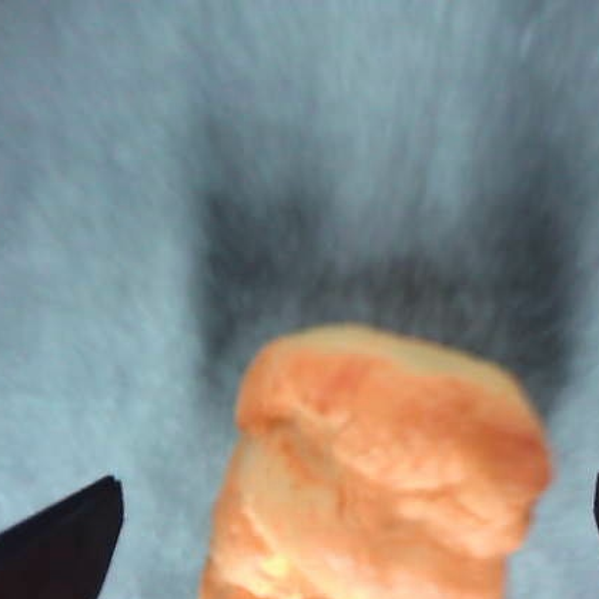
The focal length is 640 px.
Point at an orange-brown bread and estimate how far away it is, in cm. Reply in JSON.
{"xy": [390, 474], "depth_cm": 10.6}
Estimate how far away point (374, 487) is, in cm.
10.7
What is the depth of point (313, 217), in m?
0.137
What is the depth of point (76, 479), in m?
0.160
